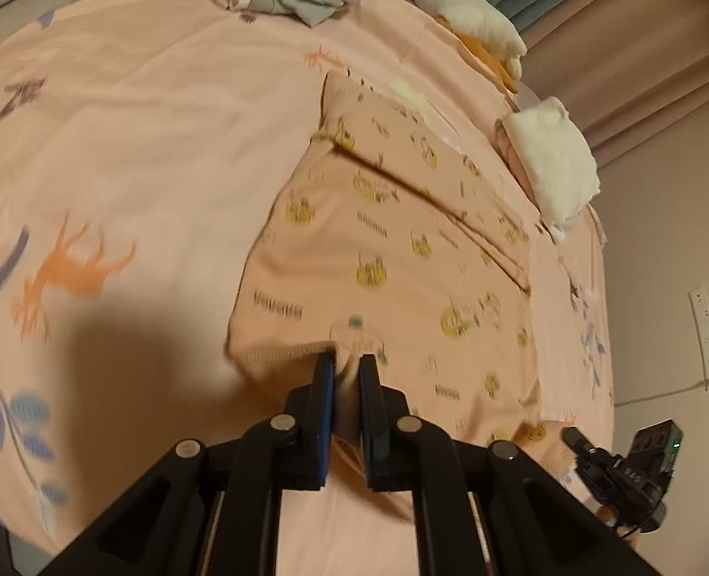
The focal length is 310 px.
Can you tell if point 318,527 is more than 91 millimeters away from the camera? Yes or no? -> Yes.
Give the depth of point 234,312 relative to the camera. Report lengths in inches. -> Maybe 6.5 inches.
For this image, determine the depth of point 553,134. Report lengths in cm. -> Maybe 50.7 centimeters.
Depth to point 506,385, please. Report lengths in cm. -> Estimated at 28.7 centimeters.
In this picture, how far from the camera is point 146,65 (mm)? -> Point 146,65 sits about 173 millimeters away.
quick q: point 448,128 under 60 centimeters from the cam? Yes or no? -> Yes.
